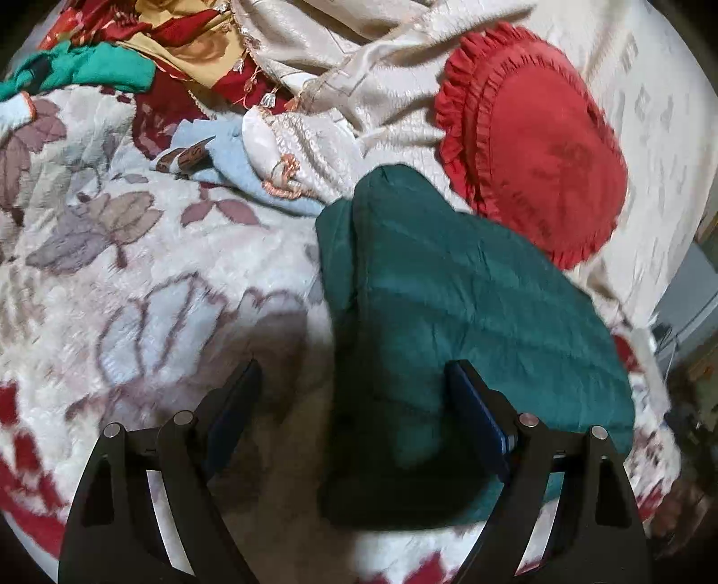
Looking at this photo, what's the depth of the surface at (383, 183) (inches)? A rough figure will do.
8 in
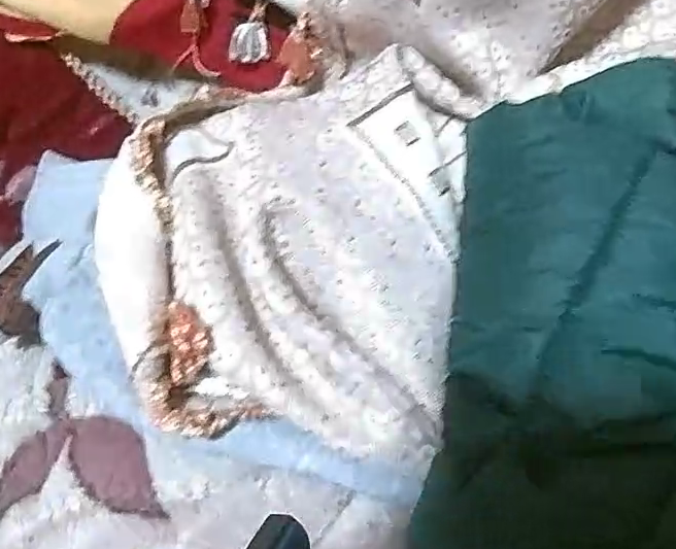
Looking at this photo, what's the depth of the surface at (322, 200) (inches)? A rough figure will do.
9 in
